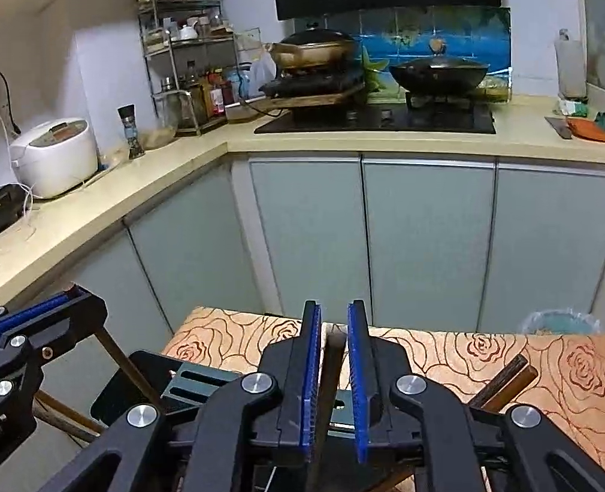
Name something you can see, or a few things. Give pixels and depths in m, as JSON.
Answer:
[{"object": "bin", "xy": [559, 322], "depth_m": 0.900}, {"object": "cloth", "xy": [548, 387], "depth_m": 0.334}]

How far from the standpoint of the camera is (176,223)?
3.212 feet

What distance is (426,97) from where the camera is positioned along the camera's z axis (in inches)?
42.52

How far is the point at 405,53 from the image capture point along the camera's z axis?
124.0cm

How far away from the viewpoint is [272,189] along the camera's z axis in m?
1.15

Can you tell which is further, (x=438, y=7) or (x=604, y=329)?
(x=438, y=7)

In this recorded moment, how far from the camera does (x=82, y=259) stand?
0.71m

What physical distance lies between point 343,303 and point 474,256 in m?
0.49

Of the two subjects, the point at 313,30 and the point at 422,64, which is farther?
the point at 313,30

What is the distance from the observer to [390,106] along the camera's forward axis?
3.905ft

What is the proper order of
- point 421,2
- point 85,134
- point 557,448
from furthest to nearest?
point 421,2 → point 85,134 → point 557,448

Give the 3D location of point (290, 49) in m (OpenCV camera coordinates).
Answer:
(-0.048, -0.614, 1.043)

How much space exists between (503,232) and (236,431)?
39.78 inches

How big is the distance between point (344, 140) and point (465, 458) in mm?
969

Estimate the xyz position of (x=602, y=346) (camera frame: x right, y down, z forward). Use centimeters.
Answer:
(38.4, 13.9, 34.9)

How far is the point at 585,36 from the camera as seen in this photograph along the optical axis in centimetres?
87.1

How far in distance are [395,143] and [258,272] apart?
0.72 meters

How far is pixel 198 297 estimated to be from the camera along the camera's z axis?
1093 mm
